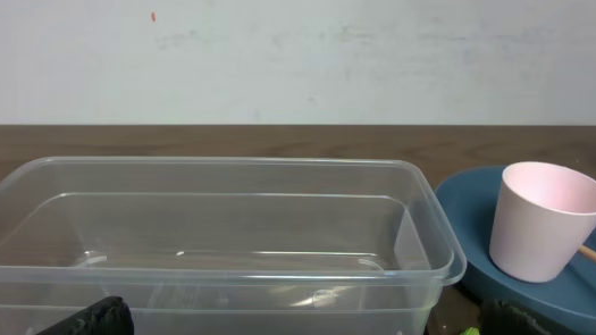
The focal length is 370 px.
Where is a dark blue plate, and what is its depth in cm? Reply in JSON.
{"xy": [586, 299], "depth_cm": 30.0}
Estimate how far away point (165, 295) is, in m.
0.205
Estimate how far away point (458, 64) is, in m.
0.563
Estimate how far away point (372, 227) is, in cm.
33.1
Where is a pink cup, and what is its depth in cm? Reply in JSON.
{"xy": [532, 241], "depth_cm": 28.4}
